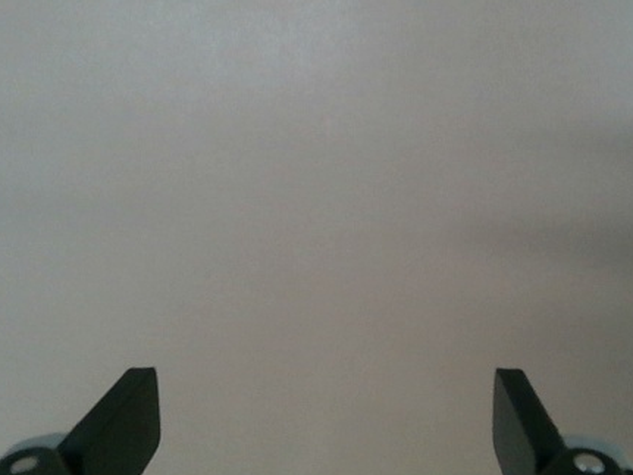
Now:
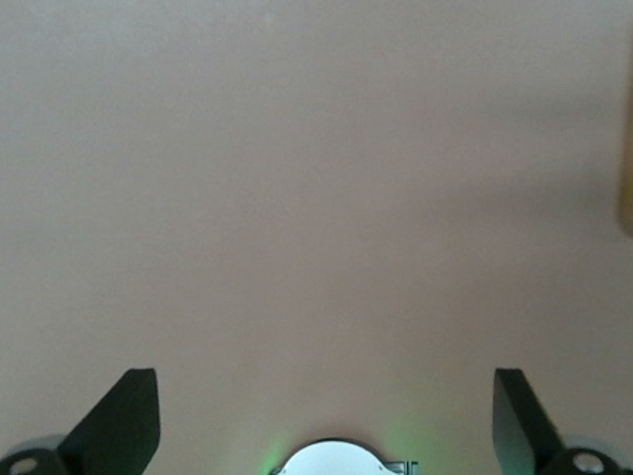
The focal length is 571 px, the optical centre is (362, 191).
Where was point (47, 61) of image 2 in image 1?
[112, 138]
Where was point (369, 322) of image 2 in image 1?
[398, 441]
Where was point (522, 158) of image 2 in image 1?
[581, 293]
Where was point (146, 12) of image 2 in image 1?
[211, 103]
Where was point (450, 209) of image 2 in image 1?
[497, 337]
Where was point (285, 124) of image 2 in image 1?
[335, 228]
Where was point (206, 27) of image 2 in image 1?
[267, 123]
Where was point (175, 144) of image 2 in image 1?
[223, 234]
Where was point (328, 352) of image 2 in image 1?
[351, 464]
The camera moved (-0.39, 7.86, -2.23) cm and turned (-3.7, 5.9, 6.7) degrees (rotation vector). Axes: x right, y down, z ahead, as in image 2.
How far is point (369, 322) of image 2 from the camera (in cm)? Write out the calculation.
Match in image 1: (398, 441)
Lens distortion: small
Without the rotation = (398, 441) rotated by (3.7, -5.9, -6.7) degrees = (365, 395)
Shift in y = 395 - 322 = 73 px
Pixels from centre = 395 - 191 = 204 px
Depth = (focal length × move down - pixels from centre × move ahead) / shift = (571 × 7.86 - 204 × (-2.23)) / 73 = (4488.06 - (-454.92)) / 73 = 4942.98 / 73 = 67.7 cm
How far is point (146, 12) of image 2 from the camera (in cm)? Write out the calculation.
Match in image 1: (211, 103)
Lens distortion: small
Without the rotation = (211, 103) rotated by (3.7, -5.9, -6.7) degrees = (132, 84)
Shift in y = 84 - 12 = 72 px
Pixels from centre = 84 - 191 = -107 px
Depth = (focal length × move down - pixels from centre × move ahead) / shift = (571 × 7.86 - (-107) × (-2.23)) / 72 = (4488.06 - 238.61) / 72 = 4249.45 / 72 = 59.0 cm
